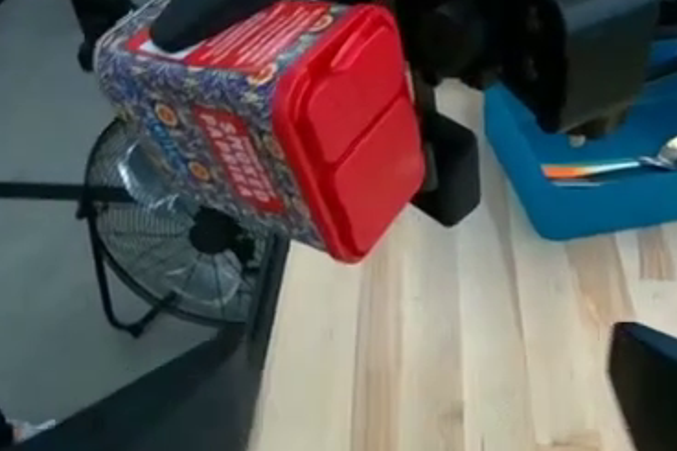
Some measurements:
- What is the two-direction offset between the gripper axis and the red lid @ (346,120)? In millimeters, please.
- left 22 millimeters; up 34 millimeters
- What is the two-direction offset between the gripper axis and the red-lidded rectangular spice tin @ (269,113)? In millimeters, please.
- left 39 millimeters; up 37 millimeters
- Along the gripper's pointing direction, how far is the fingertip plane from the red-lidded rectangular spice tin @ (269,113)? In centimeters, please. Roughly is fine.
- 5 centimeters
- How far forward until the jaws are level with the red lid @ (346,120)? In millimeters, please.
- 62 millimeters
